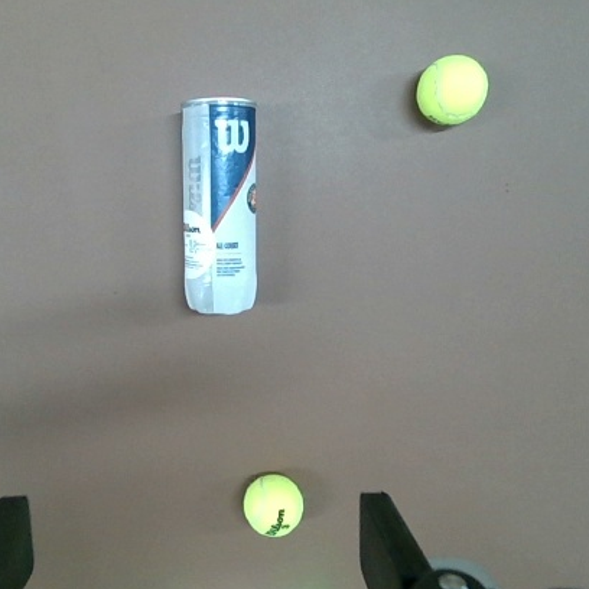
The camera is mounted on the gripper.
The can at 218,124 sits 52.5 cm from the camera.
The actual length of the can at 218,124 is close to 20.9 cm.
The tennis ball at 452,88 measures 6.5 cm across.
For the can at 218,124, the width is 7.2 cm.
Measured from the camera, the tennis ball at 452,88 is 54.1 cm away.
